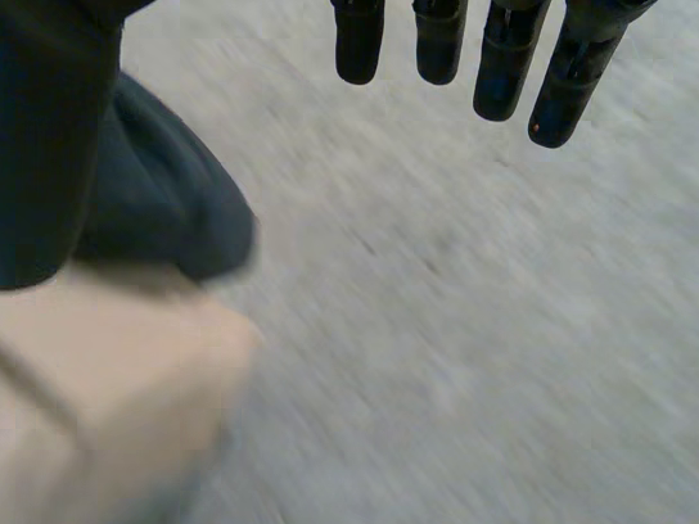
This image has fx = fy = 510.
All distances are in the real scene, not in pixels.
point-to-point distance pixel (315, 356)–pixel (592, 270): 32.7 cm
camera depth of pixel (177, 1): 60.4 cm
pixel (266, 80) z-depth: 59.6 cm
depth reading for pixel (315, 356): 59.0 cm
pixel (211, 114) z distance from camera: 60.1 cm
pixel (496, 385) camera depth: 57.4 cm
